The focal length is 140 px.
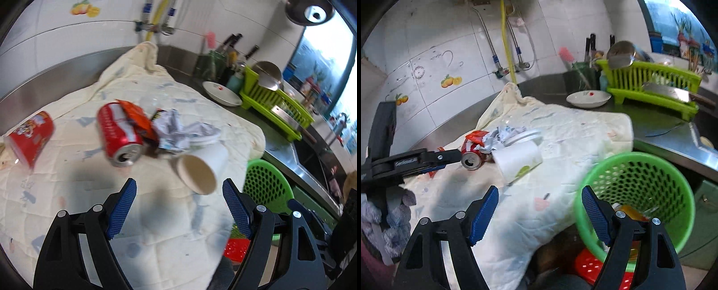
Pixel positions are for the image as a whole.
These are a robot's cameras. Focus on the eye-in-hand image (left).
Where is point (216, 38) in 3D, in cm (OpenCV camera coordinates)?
(22.8, -65.6, 64.5)

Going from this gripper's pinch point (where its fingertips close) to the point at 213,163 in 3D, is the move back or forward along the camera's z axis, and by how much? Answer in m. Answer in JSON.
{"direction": "forward", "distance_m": 0.068}

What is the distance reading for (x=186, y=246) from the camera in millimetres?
160

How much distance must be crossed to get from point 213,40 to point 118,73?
489 mm

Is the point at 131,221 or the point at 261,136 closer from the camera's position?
the point at 131,221

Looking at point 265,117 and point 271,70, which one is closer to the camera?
point 271,70

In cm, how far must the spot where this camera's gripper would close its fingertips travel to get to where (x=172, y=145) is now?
6.8

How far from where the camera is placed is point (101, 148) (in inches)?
8.98

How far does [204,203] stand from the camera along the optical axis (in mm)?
217

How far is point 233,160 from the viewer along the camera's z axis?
30.5 cm

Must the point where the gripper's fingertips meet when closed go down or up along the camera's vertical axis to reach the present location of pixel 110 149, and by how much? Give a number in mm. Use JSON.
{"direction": "up", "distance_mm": 27}

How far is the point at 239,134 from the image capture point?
14.77 inches

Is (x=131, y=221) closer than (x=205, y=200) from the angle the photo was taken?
Yes

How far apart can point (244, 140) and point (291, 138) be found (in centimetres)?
39.5

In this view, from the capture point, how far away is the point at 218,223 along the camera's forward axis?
196 millimetres

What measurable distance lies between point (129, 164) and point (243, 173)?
24.8 centimetres

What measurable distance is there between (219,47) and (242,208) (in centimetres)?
90.4

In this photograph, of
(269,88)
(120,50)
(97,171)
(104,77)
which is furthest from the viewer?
(269,88)

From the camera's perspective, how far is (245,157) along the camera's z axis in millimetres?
324

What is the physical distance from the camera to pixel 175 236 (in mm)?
168

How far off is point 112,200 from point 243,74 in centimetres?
71.2

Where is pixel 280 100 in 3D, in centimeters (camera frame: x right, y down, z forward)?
(42.7, -18.8, 45.0)

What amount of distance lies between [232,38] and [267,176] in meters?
0.77

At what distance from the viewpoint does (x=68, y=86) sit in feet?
0.88

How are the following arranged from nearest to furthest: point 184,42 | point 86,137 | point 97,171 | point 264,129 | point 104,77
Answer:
point 97,171 → point 86,137 → point 104,77 → point 264,129 → point 184,42

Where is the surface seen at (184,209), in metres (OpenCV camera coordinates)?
(0.007, 0.104, 0.201)

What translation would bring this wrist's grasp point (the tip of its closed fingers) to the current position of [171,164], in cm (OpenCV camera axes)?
(-1.4, 0.3, 12.1)
